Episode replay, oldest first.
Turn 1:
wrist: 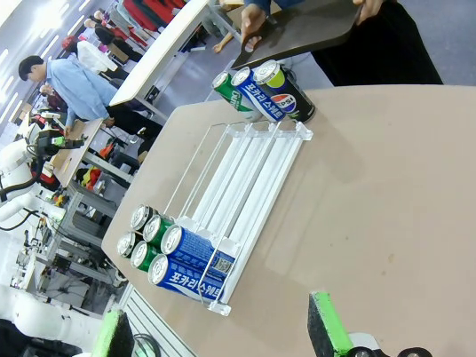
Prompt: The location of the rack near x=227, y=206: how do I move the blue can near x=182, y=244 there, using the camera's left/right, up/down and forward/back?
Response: 6.2 cm to the right / 6.8 cm up / 17.3 cm forward.

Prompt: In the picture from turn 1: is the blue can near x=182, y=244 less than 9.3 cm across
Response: Yes.

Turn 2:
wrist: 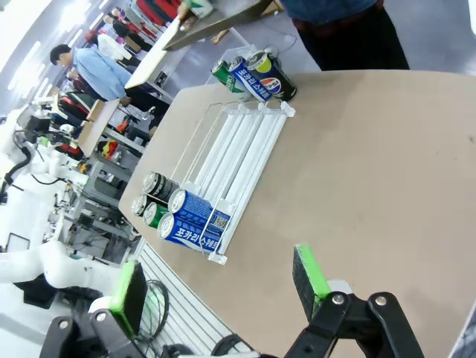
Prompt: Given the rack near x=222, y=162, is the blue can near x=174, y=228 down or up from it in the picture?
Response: Down.

